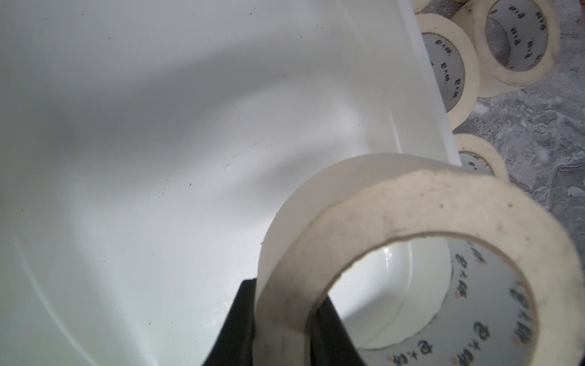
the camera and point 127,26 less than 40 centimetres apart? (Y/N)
Y
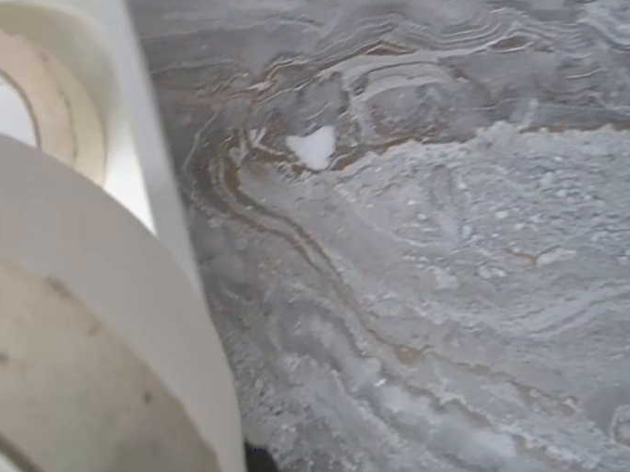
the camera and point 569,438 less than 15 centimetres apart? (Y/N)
N
